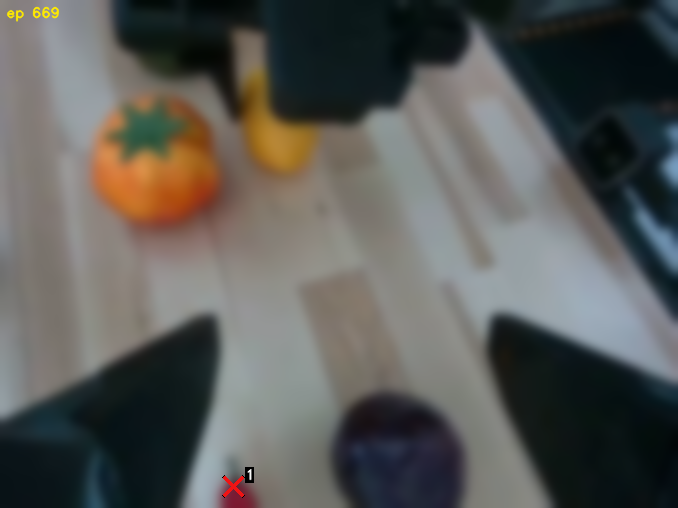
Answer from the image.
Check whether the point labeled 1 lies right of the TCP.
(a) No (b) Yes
a
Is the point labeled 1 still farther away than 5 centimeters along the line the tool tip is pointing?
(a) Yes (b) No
a
